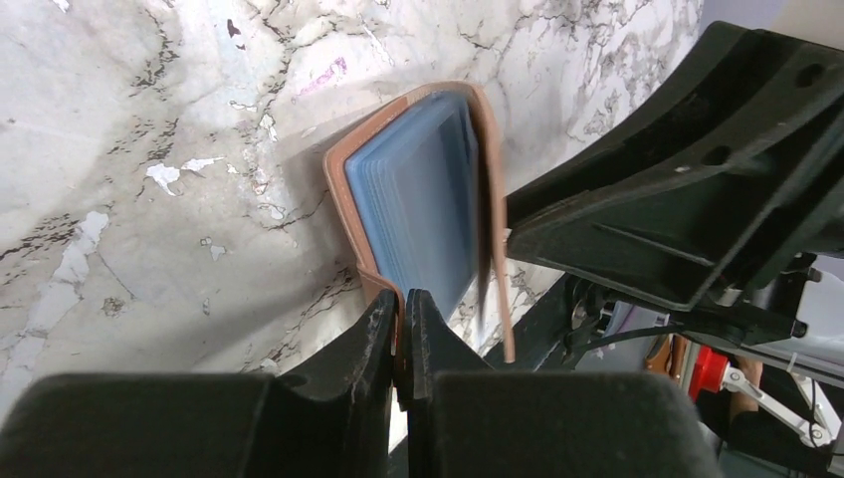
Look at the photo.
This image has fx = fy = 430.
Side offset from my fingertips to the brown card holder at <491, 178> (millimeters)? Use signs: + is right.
35

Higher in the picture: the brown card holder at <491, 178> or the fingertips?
the brown card holder at <491, 178>

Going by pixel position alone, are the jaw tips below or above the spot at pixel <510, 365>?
above

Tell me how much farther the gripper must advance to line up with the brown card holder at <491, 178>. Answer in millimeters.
55

